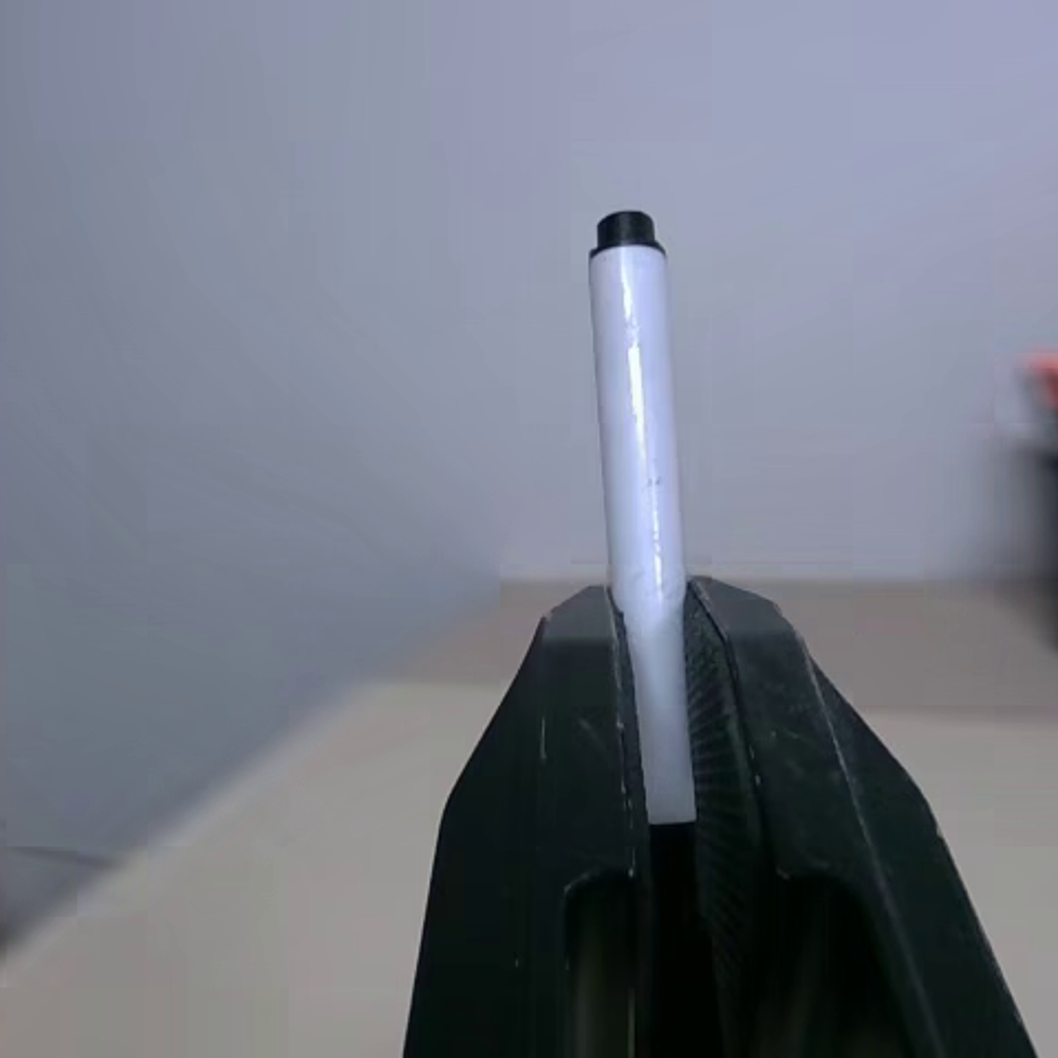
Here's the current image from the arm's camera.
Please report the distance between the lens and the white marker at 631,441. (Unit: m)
0.101 metres.
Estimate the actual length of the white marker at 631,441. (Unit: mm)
67 millimetres.
